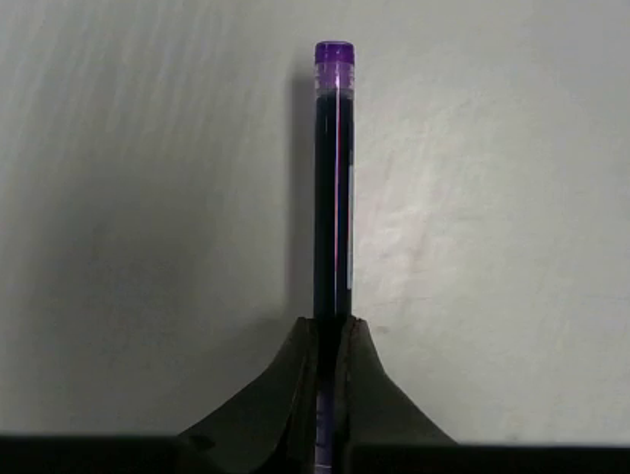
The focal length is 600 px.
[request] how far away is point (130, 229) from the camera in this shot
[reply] 16.5 cm
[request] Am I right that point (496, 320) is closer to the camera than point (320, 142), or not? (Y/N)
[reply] N
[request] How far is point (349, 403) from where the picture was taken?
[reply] 9.1 cm
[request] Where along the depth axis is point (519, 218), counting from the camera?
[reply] 17.2 cm
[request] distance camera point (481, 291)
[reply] 17.2 cm
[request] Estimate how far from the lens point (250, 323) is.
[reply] 16.8 cm
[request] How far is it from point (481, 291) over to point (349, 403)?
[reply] 9.2 cm
